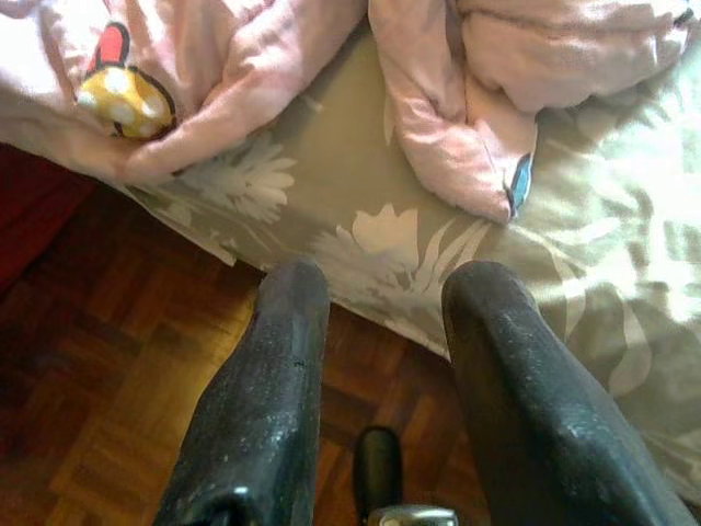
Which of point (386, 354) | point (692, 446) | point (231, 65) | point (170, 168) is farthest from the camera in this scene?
point (386, 354)

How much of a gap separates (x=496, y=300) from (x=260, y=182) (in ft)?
0.898

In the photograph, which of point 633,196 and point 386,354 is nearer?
point 633,196

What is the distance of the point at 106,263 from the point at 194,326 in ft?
0.716

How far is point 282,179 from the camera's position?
0.322 metres

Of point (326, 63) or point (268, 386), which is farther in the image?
point (326, 63)

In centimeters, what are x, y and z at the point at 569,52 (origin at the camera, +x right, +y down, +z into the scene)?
(12.2, -11.9, 24.3)

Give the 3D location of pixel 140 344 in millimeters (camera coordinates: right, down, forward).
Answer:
(-356, 135, 741)

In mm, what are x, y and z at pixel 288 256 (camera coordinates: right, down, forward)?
(-58, -7, 408)

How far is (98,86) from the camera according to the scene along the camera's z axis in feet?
0.931

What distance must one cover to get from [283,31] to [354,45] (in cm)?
5.5

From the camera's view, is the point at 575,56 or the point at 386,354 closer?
the point at 575,56

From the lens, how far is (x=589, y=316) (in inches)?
11.91

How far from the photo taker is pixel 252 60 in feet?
0.865

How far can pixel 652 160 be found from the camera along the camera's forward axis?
0.295m

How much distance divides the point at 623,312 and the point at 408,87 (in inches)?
8.16

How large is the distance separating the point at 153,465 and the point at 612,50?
771 mm

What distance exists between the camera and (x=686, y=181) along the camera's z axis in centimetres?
29.2

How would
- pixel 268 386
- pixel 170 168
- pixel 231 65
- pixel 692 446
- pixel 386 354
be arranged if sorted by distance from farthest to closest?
pixel 386 354 > pixel 692 446 > pixel 170 168 > pixel 231 65 > pixel 268 386

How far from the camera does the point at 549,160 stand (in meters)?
0.292

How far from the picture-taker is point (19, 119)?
0.338m

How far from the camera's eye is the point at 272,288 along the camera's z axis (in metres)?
0.086
